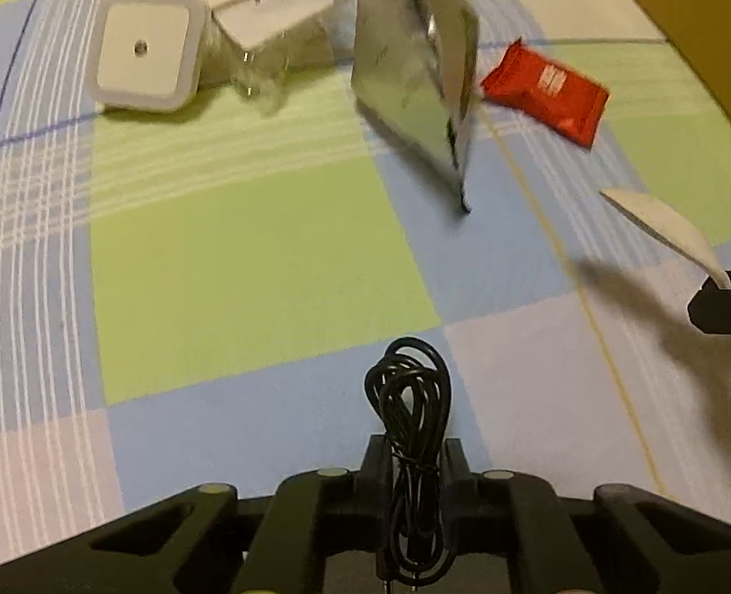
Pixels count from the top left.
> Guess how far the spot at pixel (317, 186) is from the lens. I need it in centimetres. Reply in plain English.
The distance from the camera to the spot at pixel (317, 186) is 26.0cm.
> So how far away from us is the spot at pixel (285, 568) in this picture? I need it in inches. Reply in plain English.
The spot at pixel (285, 568) appears at a camera distance of 2.7in.
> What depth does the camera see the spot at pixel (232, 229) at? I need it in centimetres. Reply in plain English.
Relative to the camera, the spot at pixel (232, 229) sits at a depth of 24.8cm.
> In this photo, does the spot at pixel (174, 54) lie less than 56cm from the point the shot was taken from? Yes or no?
Yes.
